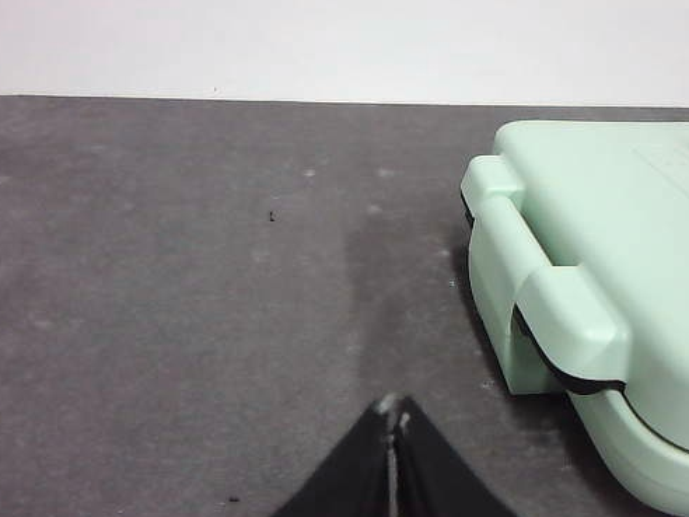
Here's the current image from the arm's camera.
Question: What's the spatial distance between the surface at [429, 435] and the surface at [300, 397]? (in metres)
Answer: 0.208 meters

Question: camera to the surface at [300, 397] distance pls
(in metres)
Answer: 0.303 meters

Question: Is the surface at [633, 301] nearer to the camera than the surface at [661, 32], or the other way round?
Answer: the surface at [633, 301]

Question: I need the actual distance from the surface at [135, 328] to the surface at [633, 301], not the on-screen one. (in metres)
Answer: 0.250 meters

